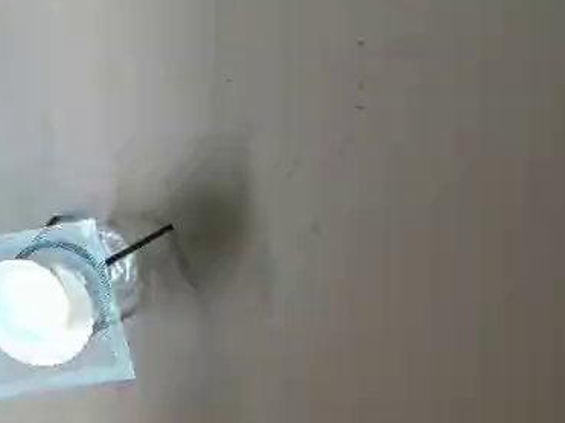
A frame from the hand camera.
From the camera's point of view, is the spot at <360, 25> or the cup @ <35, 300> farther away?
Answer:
the spot at <360, 25>
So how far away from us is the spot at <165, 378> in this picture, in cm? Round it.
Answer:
around 58 cm
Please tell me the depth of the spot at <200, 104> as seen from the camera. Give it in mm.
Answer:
around 538 mm
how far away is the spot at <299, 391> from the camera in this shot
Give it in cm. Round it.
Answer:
around 58 cm
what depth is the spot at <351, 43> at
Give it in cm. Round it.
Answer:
around 52 cm
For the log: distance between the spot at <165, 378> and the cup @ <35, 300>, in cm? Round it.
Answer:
around 20 cm
